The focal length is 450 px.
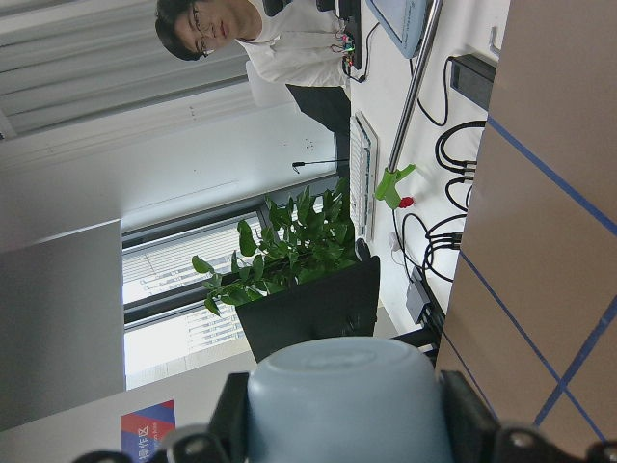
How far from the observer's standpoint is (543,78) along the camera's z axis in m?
0.433

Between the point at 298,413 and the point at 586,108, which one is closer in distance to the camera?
the point at 298,413

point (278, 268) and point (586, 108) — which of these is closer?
point (586, 108)

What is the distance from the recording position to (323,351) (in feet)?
0.480

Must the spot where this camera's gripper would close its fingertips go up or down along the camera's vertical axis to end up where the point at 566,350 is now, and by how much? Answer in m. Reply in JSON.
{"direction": "down", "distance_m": 0.082}

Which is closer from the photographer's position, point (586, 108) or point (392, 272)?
point (586, 108)

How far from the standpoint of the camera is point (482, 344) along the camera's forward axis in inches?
28.84

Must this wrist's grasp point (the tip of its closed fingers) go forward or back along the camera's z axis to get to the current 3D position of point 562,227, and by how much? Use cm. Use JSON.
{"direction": "forward", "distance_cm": 30.9}

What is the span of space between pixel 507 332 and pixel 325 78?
1.113 meters

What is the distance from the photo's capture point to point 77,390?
2.696 m

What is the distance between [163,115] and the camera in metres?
3.401

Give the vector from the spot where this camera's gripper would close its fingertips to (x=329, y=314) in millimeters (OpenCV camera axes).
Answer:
(31, 132, 859)

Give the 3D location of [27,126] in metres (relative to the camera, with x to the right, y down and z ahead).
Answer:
(-2.036, -0.753, 3.212)

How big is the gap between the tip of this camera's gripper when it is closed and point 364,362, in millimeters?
35

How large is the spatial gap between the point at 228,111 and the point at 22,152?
153.3cm

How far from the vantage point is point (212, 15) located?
4.241 feet

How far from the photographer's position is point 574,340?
1.657 ft

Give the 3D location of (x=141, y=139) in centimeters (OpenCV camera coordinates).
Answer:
(-130.8, -71.3, 346.6)

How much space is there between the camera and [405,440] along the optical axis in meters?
0.116

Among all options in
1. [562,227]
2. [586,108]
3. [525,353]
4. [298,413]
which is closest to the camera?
[298,413]

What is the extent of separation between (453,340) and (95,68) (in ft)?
10.316

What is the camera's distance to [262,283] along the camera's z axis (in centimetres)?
296.1

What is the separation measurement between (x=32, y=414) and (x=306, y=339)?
7.750ft

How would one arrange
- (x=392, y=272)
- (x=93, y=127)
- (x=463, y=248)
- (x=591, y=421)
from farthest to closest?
1. (x=93, y=127)
2. (x=392, y=272)
3. (x=463, y=248)
4. (x=591, y=421)

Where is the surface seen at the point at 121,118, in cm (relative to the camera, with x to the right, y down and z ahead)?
(-139.8, -84.1, 332.5)

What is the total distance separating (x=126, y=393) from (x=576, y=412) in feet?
8.290

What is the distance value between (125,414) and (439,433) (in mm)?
2721
